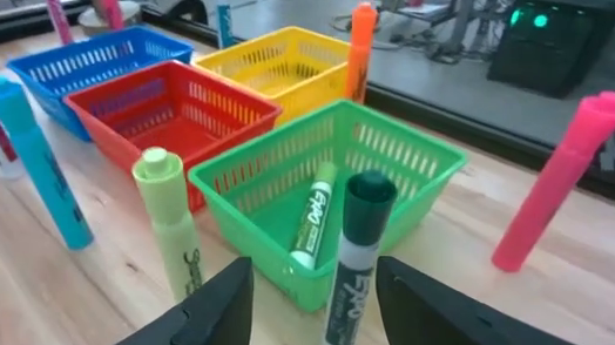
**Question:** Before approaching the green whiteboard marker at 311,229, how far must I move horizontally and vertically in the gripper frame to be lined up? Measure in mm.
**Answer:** It's 12 mm right and 50 mm down in the gripper's frame.

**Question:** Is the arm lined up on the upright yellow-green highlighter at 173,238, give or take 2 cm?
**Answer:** no

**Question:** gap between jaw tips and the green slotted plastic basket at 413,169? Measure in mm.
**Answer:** Around 199 mm, I'd say.

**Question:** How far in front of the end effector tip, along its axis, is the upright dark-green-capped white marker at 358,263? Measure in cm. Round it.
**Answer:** I'd say 4 cm.

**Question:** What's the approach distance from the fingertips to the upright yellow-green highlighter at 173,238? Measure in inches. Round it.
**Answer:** About 2 in, forward only.

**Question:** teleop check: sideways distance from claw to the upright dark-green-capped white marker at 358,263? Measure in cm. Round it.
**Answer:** Approximately 2 cm right.

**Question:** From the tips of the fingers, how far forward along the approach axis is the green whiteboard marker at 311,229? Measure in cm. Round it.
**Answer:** 14 cm.

